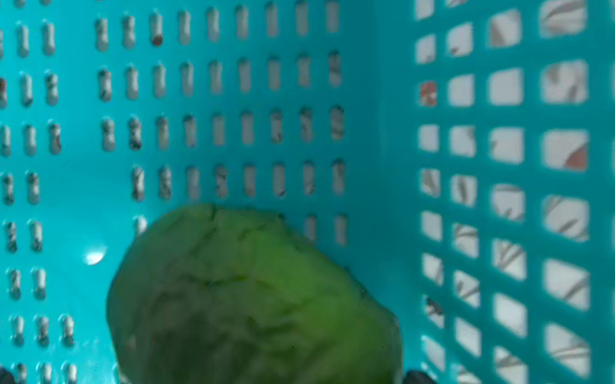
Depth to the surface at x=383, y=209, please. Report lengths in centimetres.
Approx. 14.6 cm
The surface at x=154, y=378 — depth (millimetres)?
Approx. 96 mm
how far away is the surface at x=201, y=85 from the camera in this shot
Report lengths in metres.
Approx. 0.136 m
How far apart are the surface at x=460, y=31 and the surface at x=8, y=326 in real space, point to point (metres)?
Approx. 0.159 m
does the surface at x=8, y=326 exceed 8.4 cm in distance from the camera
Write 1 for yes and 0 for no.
1
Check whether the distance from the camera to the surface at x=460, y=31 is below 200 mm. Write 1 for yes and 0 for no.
1
